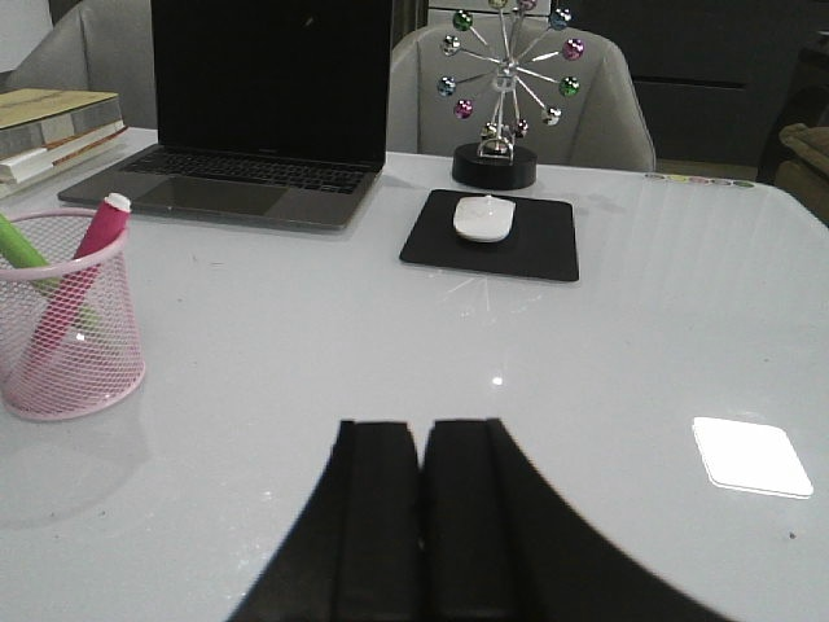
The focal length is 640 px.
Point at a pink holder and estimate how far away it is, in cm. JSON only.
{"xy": [65, 369], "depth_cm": 36.5}
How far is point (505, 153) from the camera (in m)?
0.78
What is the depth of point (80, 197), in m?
0.66
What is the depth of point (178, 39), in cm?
79.1
